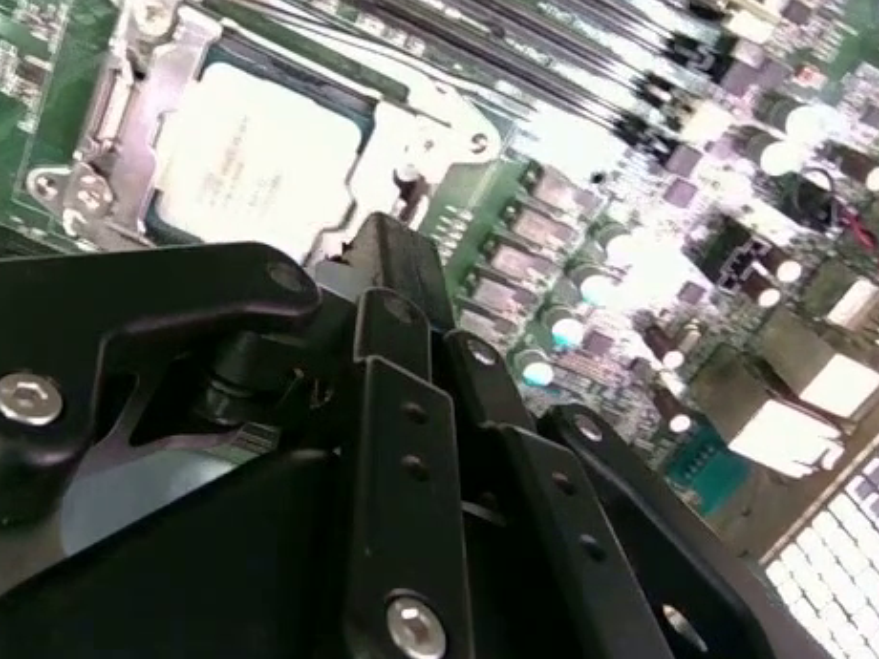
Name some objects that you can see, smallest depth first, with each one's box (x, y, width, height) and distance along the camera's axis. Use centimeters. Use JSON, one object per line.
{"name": "cylindrical capacitor", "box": [755, 94, 82, 51], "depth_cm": 17.5}
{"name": "cylindrical capacitor", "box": [736, 128, 72, 48], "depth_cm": 17.9}
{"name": "cylindrical capacitor", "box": [761, 246, 43, 39], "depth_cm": 18.7}
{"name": "cylindrical capacitor", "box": [594, 222, 44, 45], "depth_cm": 19.0}
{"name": "cylindrical capacitor", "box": [741, 269, 41, 40], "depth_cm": 19.2}
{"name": "cylindrical capacitor", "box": [569, 264, 48, 42], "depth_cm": 19.5}
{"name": "cylindrical capacitor", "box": [539, 306, 46, 45], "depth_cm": 20.0}
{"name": "cylindrical capacitor", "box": [640, 323, 46, 48], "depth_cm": 20.1}
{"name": "cylindrical capacitor", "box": [514, 348, 42, 40], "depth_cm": 20.6}
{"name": "cylindrical capacitor", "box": [650, 380, 44, 54], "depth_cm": 21.0}

